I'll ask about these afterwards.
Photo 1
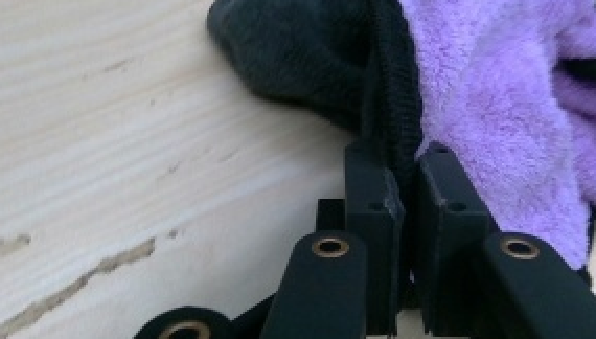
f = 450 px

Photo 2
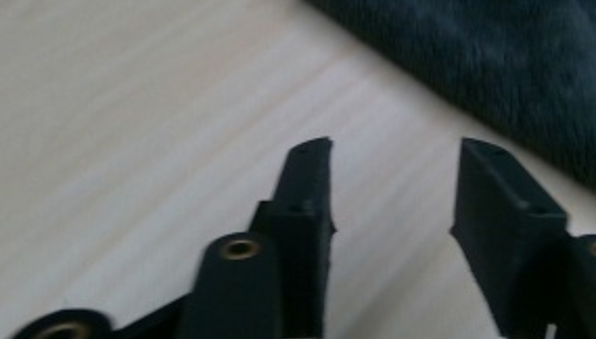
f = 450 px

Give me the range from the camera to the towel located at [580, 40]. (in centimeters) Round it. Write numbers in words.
Sixteen centimetres
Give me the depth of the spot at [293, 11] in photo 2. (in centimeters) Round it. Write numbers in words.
Twenty centimetres
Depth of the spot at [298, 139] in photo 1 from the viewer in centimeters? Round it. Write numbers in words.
Eighteen centimetres
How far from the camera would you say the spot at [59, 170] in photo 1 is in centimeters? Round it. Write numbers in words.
Seventeen centimetres
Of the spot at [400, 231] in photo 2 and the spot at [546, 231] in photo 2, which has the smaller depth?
The spot at [546, 231] in photo 2
